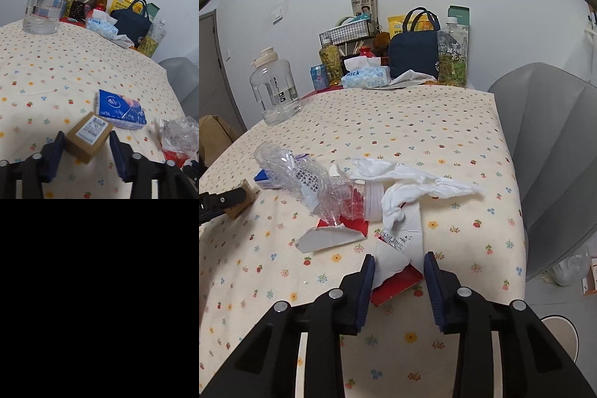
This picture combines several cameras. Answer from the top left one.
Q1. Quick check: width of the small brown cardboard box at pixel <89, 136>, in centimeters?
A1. 3

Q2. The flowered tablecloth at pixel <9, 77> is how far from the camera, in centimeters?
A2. 16

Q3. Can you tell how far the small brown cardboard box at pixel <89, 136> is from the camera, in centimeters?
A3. 11

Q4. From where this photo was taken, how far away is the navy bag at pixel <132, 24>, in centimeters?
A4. 48

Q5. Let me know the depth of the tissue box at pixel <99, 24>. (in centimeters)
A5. 42

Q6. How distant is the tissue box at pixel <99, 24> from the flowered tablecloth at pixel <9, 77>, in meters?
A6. 0.43

